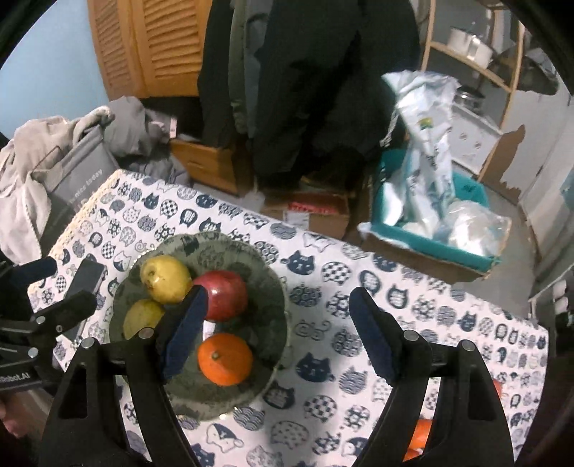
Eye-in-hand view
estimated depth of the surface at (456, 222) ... 14.4 in
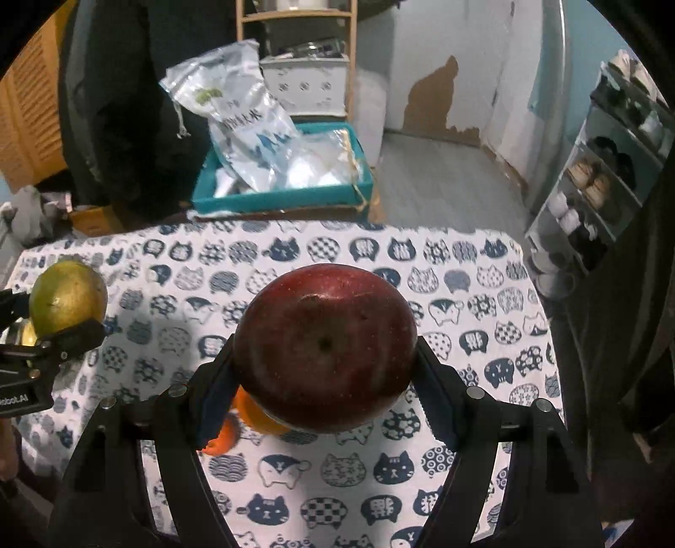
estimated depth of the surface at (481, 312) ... 11.3 in
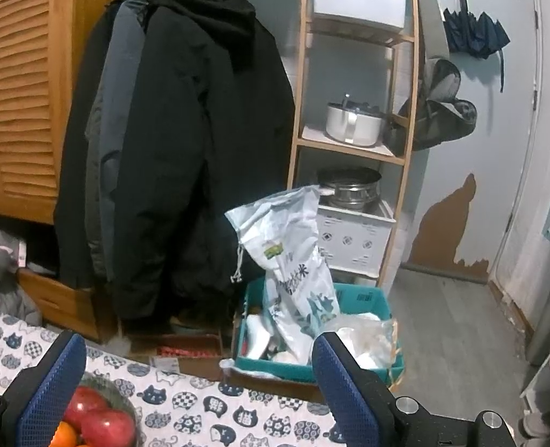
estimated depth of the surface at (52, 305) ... 34.7 in
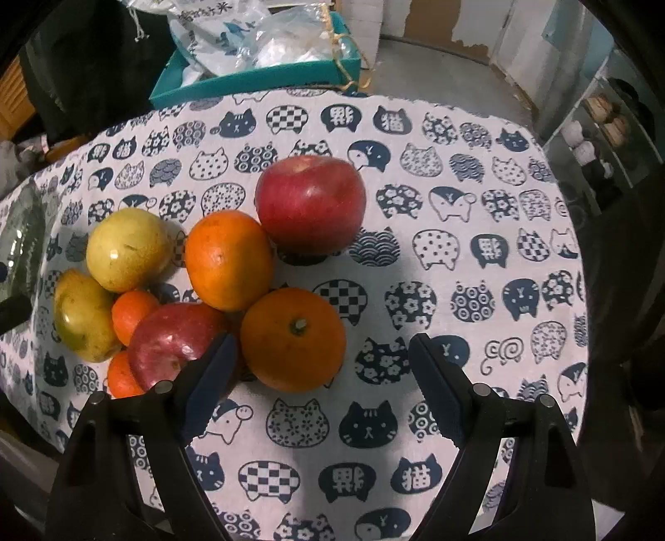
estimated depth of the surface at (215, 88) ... 11.7 in
